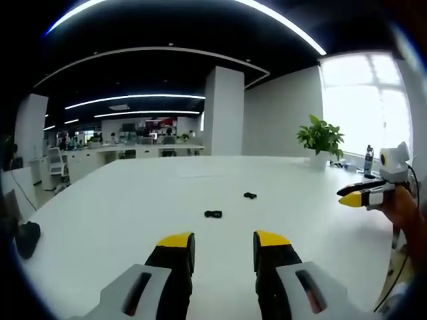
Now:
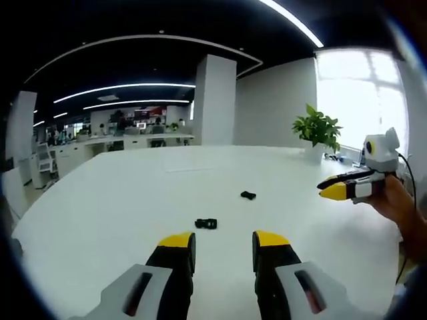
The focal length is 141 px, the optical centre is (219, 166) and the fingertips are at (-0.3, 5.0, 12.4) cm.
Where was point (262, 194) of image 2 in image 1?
[265, 198]
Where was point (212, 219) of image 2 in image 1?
[218, 211]
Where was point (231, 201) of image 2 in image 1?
[236, 202]
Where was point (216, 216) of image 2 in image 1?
[221, 210]
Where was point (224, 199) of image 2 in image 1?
[229, 200]
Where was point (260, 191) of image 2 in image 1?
[262, 195]
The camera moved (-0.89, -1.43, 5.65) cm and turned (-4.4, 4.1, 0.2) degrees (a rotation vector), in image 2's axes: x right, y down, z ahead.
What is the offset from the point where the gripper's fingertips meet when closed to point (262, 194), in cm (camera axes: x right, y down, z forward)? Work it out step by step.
In image 1: (265, 198)
Lens distortion: small
Without the rotation = (265, 198) rotated by (4.4, -4.1, -0.2) degrees = (254, 186)
Parallax in x = 254 - 262 = -8 px, too small to triangulate
Depth by eye ≈ 28.5 cm
Right of the camera ≈ 9.2 cm
Down from the camera ≈ 6.0 cm
Offset = (right, down, depth) - fingertips = (9.2, 6.0, 28.5) - (-0.3, 5.0, 12.4) = (9.5, 1.0, 16.1) cm
Between the fingers? no
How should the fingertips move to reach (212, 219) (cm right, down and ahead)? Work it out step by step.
In image 1: (218, 211)
Lens distortion: small
Without the rotation = (218, 211) rotated by (4.4, -4.1, -0.2) degrees = (208, 199)
Parallax in y = 199 - 219 = -20 px
Pixels from centre = 199 - 166 = 33 px
Depth = (focal length * move down - pixels from centre * move ahead) / parallax = (141 * (-1.43) - 33 * 5.65) / (-20) = (-201.63 - 186.45) / (-20) = -388.08 / (-20) = 19.4 cm
Right of the camera ≈ -1.0 cm
Down from the camera ≈ 7.7 cm
Offset = (right, down, depth) - fingertips = (-1.0, 7.7, 19.4) - (-0.3, 5.0, 12.4) = (-0.7, 2.7, 7.0) cm
Between the fingers? no
